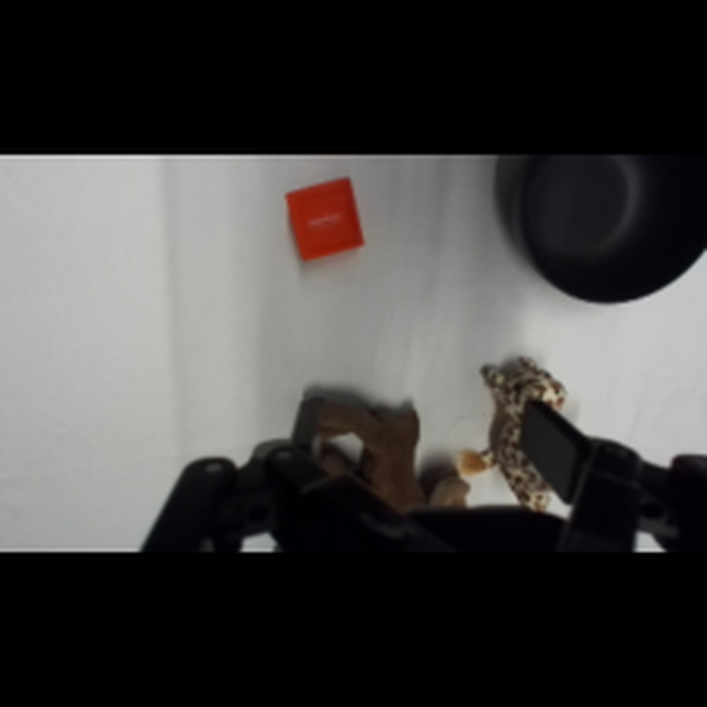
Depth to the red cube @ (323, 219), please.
31.8 centimetres
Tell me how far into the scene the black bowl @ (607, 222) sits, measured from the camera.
37.1 centimetres
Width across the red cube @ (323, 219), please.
5.5 centimetres
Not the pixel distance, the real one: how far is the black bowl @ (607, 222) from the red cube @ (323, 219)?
27.7 centimetres
